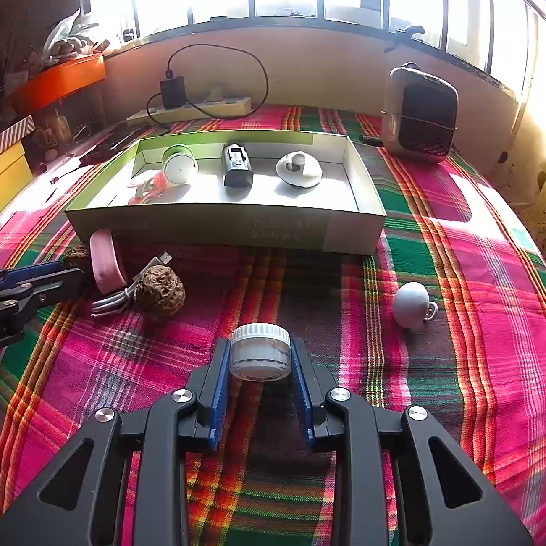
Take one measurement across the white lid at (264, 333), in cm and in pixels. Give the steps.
Physical span ≈ 2.5 cm
Opposite edges: (233, 333), (288, 334)
Span in pixels = √((288 − 233)² + (334 − 333)²) = 55 px
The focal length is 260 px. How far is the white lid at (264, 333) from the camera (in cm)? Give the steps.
Distance = focal length × physical span ÷ span in pixels = 260 × 2.5 ÷ 55 = 11.8 cm
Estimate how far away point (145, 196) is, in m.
0.210
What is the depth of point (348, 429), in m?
0.061
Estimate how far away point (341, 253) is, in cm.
17.0
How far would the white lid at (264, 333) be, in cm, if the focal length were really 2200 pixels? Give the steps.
Distance = focal length × physical span ÷ span in pixels = 2200 × 2.5 ÷ 55 = 100.0 cm
